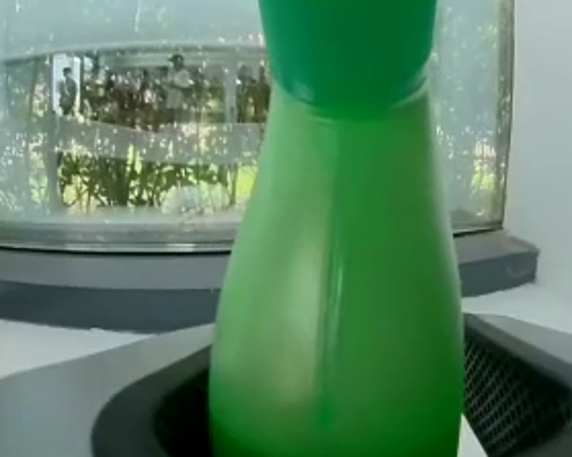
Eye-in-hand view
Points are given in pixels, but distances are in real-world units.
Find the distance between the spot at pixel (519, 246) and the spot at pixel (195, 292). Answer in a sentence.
The estimated distance from the spot at pixel (195, 292) to the spot at pixel (519, 246) is 349 millimetres.
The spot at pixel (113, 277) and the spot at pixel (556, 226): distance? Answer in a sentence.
The segment joining the spot at pixel (113, 277) and the spot at pixel (556, 226) has a length of 461 millimetres.
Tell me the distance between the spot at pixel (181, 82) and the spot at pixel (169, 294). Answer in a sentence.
The segment joining the spot at pixel (181, 82) and the spot at pixel (169, 294) has a length of 242 millimetres.
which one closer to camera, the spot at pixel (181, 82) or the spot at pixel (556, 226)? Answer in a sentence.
In the comparison between the spot at pixel (181, 82) and the spot at pixel (556, 226), the closer to the camera is the spot at pixel (556, 226).
